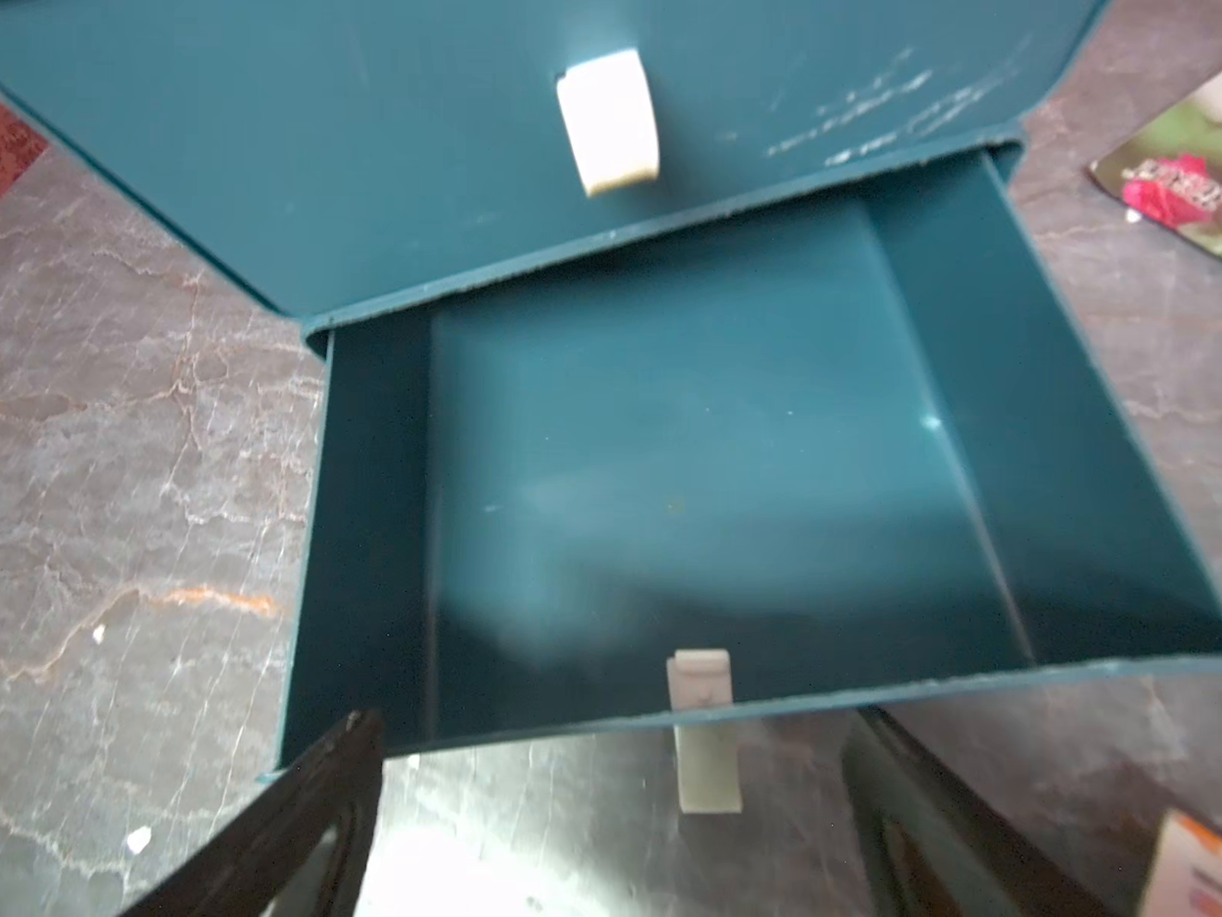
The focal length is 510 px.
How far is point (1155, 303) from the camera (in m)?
0.17
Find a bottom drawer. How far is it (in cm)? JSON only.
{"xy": [769, 434], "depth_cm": 17.1}
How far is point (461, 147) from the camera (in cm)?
10.1
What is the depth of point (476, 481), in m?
0.19
